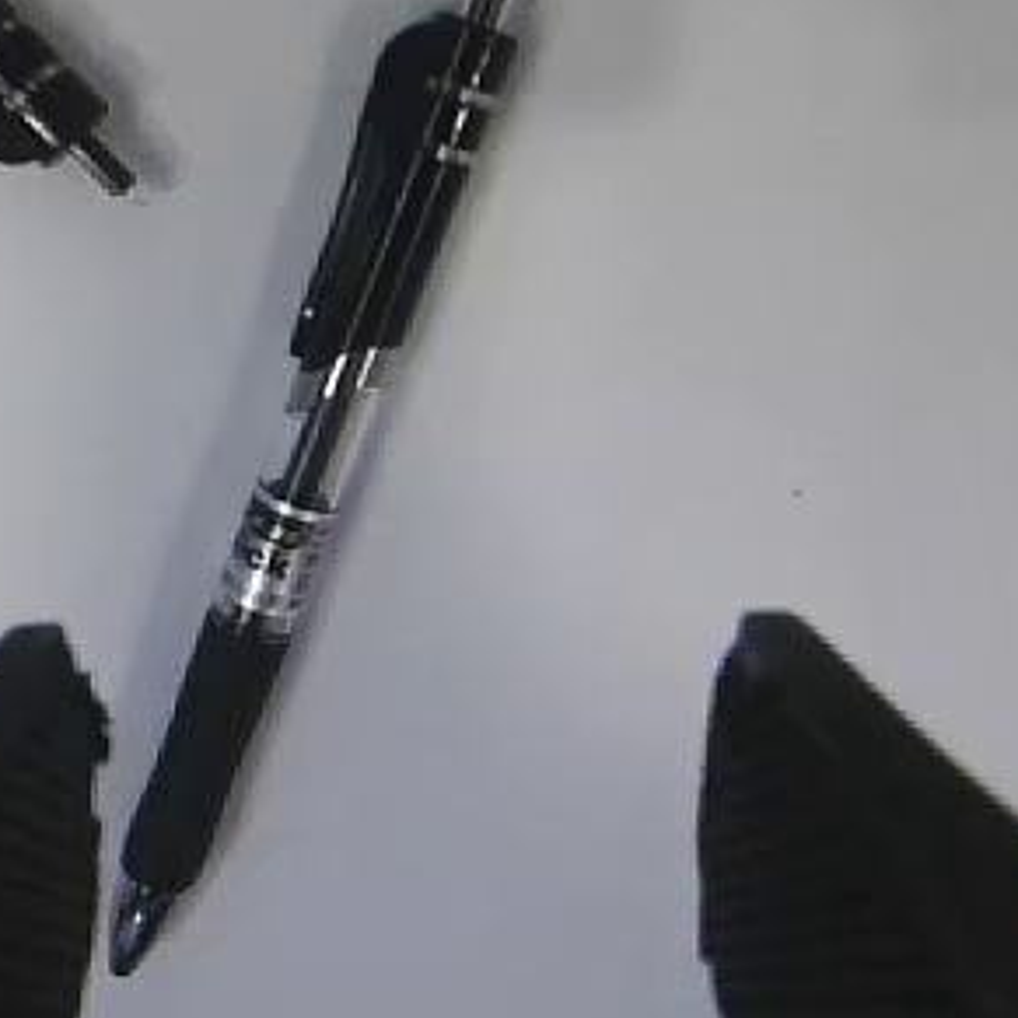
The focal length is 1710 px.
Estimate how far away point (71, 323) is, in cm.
23.1
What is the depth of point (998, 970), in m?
0.07
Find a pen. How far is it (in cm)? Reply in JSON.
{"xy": [439, 78], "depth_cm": 21.2}
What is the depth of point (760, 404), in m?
0.23
